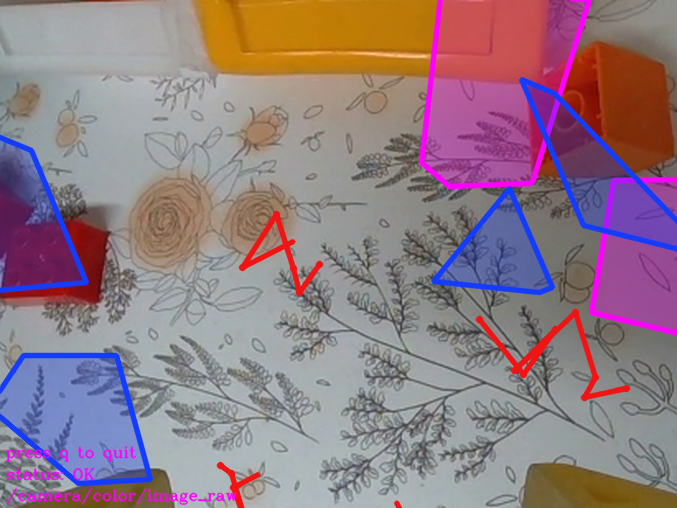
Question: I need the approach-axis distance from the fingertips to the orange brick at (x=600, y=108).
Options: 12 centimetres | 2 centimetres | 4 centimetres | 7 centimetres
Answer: 12 centimetres

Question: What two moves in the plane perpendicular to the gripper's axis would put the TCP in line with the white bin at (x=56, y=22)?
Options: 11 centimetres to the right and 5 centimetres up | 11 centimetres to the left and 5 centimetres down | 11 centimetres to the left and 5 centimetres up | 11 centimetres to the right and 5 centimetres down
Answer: 11 centimetres to the left and 5 centimetres up

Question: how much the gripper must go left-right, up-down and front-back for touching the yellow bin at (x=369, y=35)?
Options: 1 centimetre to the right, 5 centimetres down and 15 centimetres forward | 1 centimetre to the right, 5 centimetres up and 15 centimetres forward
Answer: 1 centimetre to the right, 5 centimetres up and 15 centimetres forward

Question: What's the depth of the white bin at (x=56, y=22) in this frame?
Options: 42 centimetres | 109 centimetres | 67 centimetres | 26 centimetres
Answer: 26 centimetres

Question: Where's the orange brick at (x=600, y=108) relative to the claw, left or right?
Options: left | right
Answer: right

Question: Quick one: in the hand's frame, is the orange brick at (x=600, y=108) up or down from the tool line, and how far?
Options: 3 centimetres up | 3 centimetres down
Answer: 3 centimetres up

